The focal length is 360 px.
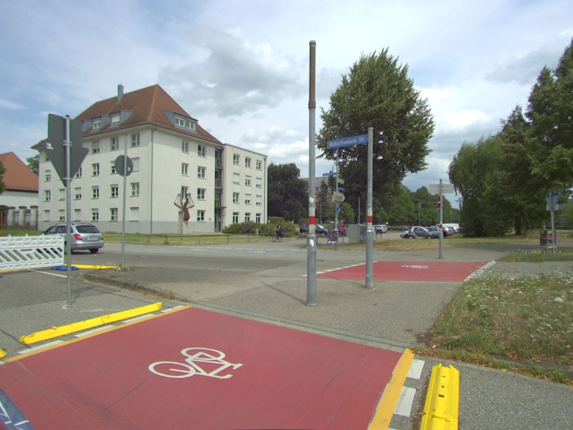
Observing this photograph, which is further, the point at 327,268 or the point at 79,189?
the point at 79,189

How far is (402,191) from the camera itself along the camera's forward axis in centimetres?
2236

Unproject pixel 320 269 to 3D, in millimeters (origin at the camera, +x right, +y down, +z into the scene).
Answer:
(1129, 1764, 11986)

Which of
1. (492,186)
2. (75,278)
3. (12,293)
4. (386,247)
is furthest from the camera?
(492,186)

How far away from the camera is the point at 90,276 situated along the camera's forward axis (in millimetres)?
8845

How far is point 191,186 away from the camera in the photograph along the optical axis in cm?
4364

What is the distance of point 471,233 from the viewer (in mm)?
42264

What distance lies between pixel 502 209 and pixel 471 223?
9746 mm

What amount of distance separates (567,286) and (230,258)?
11898 millimetres

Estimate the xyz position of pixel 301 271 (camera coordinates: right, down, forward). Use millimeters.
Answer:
(461, 1712, 11237)

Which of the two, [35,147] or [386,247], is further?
[35,147]

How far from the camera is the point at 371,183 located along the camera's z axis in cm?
2374

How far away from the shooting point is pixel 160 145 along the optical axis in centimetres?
3960

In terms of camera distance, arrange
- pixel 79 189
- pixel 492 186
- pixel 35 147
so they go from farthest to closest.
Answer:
pixel 35 147, pixel 79 189, pixel 492 186

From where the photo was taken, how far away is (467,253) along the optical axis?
19286 millimetres

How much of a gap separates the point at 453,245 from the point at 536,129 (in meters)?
8.20

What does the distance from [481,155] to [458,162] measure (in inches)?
90.1

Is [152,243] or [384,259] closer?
[384,259]

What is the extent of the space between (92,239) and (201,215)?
1129 inches

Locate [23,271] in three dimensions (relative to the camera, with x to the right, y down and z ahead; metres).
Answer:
(-8.07, 1.67, 10.72)

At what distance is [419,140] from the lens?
21.0 m

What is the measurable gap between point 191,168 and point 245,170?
11.4 meters

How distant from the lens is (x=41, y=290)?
25.0 feet
